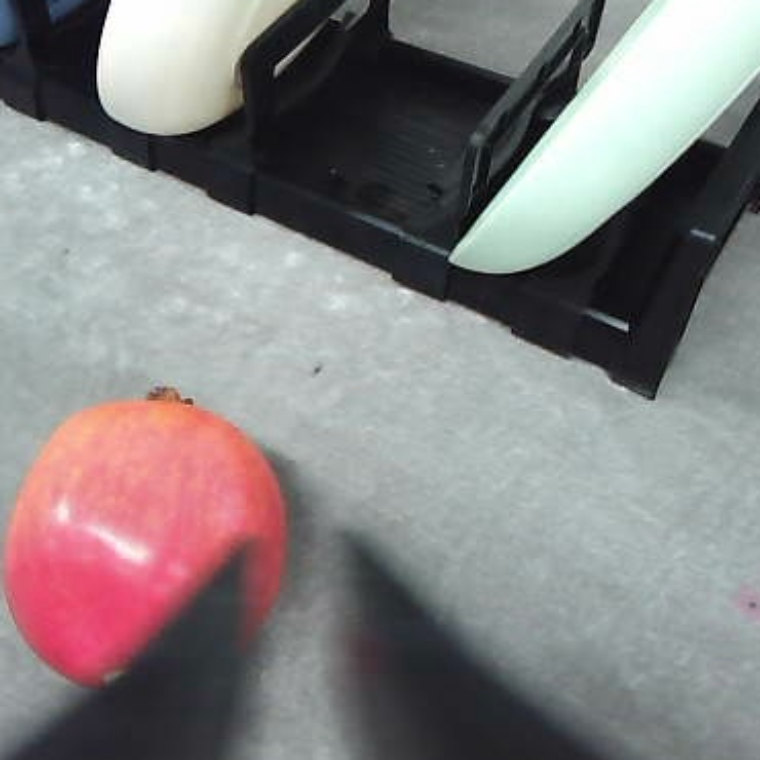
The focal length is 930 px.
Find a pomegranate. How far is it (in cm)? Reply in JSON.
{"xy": [144, 494], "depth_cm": 23.7}
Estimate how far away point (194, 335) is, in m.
0.35
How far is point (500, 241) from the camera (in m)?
0.27
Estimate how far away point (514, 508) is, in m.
0.30
